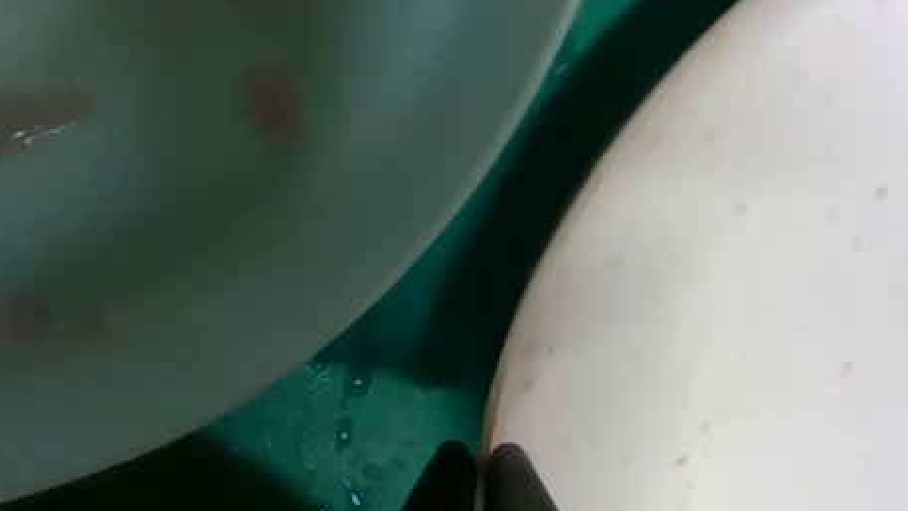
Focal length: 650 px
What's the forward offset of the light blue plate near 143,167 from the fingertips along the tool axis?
1.0 centimetres in the pointing direction.
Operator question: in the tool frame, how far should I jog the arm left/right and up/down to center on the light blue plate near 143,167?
Shift 4.4 centimetres left and 4.4 centimetres up.
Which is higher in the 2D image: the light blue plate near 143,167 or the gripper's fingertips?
In the 2D image, the light blue plate near 143,167 appears higher than the gripper's fingertips.
